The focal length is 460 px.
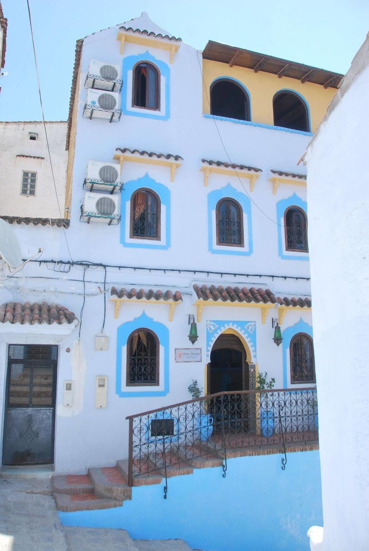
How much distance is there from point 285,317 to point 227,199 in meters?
3.27

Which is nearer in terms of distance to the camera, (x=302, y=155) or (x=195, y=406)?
(x=302, y=155)

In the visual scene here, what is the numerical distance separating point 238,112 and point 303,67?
2152 millimetres

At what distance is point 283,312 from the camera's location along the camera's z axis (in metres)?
11.1

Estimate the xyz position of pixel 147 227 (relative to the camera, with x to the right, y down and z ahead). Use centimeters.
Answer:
(-87, -111, 1073)

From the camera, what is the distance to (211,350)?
10.9m

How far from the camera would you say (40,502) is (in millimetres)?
7508

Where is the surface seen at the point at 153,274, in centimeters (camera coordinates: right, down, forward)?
(-70, -3, 1038)

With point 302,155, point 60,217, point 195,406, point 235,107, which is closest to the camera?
point 302,155

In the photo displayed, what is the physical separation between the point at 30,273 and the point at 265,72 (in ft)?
27.9

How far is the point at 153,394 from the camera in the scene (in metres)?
9.88

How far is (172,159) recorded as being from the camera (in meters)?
10.8

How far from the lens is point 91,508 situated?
7234 millimetres

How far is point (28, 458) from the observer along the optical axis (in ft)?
29.6

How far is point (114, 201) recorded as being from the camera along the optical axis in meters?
9.95

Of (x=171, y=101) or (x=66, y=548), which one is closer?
(x=66, y=548)

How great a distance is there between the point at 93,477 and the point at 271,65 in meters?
11.0

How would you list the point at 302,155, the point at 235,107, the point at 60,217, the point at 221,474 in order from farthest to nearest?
1. the point at 60,217
2. the point at 235,107
3. the point at 221,474
4. the point at 302,155

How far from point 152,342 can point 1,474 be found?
12.7 feet

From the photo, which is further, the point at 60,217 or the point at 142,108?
the point at 60,217

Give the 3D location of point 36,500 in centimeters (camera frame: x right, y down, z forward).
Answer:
(-243, 369, 757)

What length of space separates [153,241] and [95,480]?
16.7 feet

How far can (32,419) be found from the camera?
9156 millimetres
